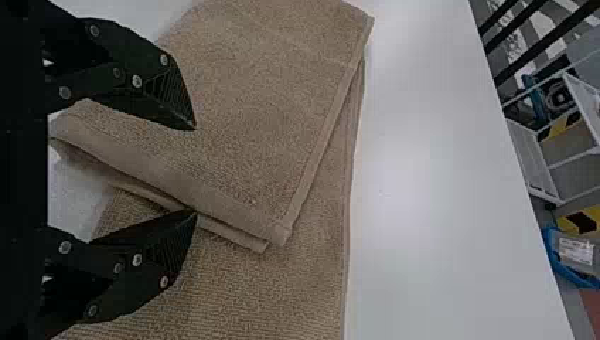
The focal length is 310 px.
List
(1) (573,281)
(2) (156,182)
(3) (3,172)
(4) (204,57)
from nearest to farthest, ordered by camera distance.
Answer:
(3) (3,172), (2) (156,182), (4) (204,57), (1) (573,281)

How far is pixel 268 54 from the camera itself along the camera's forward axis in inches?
11.60

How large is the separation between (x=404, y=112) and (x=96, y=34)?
1.027ft

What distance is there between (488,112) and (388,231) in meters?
0.29

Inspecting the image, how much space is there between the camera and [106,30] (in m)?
0.12

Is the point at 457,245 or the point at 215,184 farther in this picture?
the point at 457,245

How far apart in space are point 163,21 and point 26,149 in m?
0.23

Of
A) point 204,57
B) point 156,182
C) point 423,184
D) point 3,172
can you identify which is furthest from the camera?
point 423,184

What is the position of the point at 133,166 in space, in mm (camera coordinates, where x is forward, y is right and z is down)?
(196, -110, -1)

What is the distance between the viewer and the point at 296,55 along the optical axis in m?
0.31

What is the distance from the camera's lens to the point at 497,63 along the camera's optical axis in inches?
100.77

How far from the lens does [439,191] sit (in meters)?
0.32

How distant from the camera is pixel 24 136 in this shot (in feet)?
0.30

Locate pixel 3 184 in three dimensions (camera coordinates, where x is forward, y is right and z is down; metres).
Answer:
(0.089, -0.087, 0.005)

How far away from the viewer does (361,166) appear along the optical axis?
29.2 cm

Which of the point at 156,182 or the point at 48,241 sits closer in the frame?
the point at 48,241

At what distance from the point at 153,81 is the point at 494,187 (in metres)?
0.37

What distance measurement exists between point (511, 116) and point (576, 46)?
589 millimetres

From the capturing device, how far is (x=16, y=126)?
0.09 m

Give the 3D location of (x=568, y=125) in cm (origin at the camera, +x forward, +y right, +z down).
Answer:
(194.0, 167.9, -27.6)

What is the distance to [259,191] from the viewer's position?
0.718ft

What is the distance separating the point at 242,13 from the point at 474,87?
353 mm
